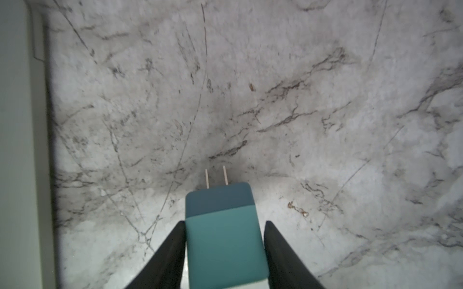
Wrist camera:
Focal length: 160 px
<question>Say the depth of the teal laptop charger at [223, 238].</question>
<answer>About 0.08 m</answer>
